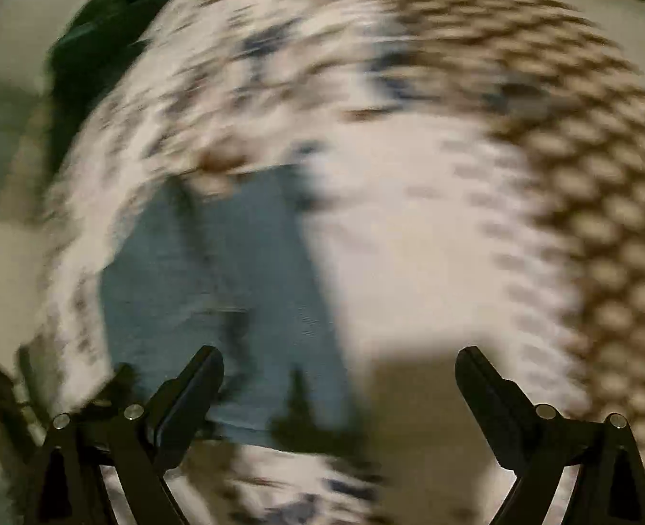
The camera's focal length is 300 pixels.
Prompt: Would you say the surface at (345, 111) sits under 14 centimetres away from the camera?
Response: no

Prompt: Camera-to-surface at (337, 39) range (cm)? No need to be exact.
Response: 24 centimetres

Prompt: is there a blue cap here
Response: no

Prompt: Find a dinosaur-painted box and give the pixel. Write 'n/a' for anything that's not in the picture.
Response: n/a

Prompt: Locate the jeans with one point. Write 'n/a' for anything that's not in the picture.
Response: (226, 295)

